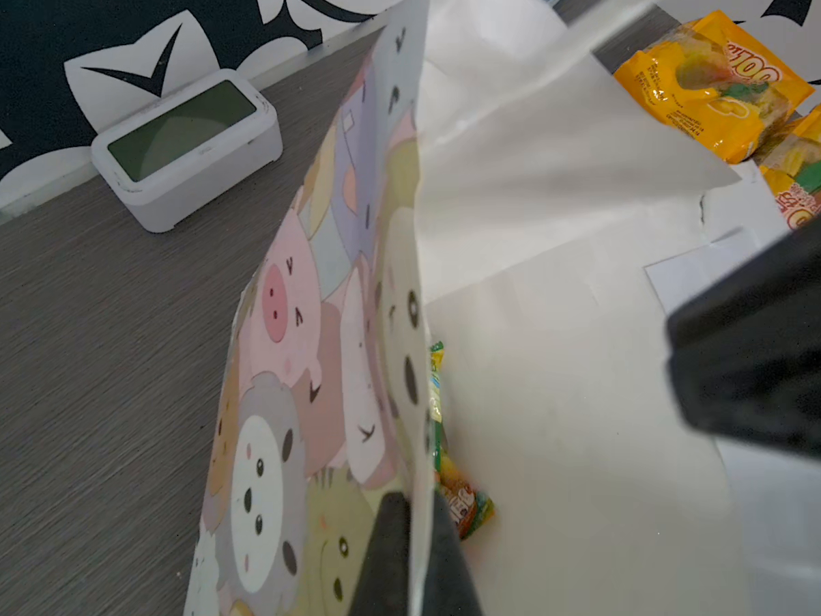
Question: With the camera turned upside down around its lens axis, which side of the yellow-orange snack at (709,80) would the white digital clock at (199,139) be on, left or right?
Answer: right

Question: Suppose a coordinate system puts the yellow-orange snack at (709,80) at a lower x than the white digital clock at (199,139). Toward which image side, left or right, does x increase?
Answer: left

